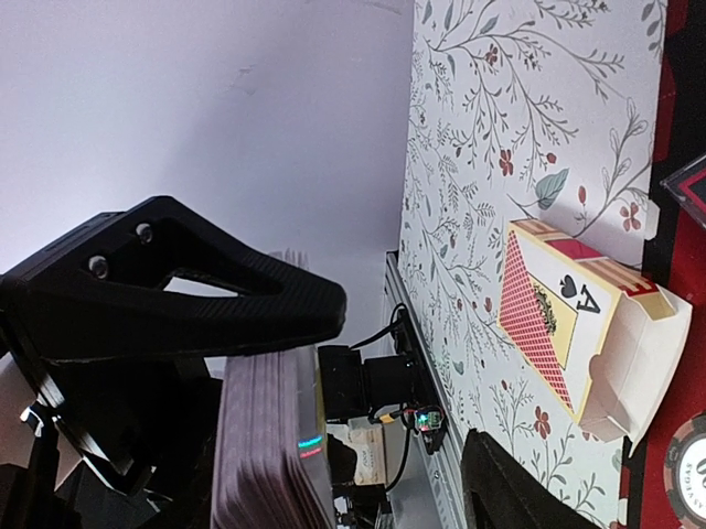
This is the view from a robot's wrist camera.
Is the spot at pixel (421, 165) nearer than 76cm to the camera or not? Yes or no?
Yes
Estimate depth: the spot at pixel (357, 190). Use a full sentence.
Measured from the camera, the spot at pixel (357, 190) is 54.3cm away.
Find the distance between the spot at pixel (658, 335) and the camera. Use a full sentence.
The image puts the spot at pixel (658, 335) at a depth of 10.1cm.
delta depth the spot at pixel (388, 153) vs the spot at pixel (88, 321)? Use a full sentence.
The difference in camera distance, the spot at pixel (388, 153) minus the spot at pixel (88, 321), is 44.7cm.
